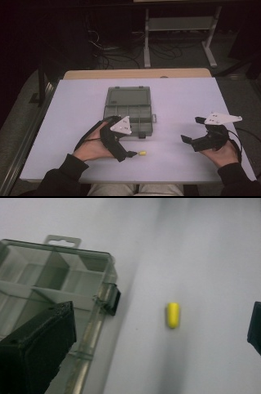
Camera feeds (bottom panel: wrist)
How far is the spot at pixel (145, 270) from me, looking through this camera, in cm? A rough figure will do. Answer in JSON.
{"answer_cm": 21}
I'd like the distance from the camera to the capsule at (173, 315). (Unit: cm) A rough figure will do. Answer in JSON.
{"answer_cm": 17}
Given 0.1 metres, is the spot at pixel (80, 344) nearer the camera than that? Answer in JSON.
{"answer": false}
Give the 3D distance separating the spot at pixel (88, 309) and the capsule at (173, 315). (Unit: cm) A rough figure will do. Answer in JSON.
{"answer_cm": 9}
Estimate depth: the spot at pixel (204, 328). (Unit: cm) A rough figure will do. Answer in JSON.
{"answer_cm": 18}
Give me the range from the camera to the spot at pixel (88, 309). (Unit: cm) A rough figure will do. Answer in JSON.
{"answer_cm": 20}
